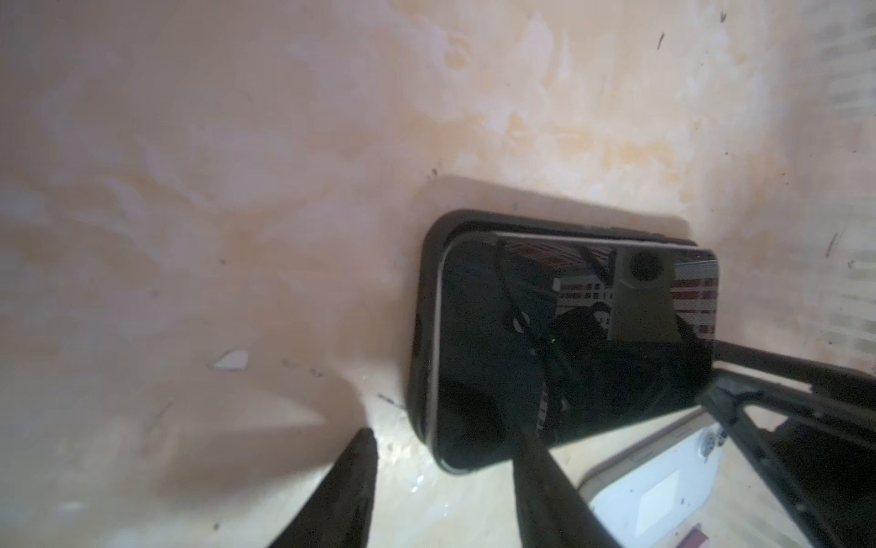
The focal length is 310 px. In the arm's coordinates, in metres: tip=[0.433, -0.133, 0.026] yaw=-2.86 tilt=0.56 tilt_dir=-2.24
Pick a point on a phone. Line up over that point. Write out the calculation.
Phone: pixel (564, 329)
Spot straight below the gripper: (439, 446)
Error right in the picture ≈ 0.047 m
Error up in the picture ≈ 0.029 m
Picture right, in the arm's axes = (cos(yaw), sin(yaw)) = (cos(-2.86), sin(-2.86)) = (-0.961, -0.278)
Picture up, in the arm's axes = (-sin(yaw), cos(yaw)) = (0.278, -0.961)
Move = error right · picture right + error up · picture up = 0.047 · (-0.961, -0.278) + 0.029 · (0.278, -0.961) = (-0.037, -0.041) m
Target = tip + move = (0.433, -0.133) + (-0.037, -0.041) = (0.396, -0.174) m
Length of the move = √((-0.037)² + (-0.041)²) = 0.055 m
Lined up already (within 0.02 m)? 0.055 ≥ 0.02, so no
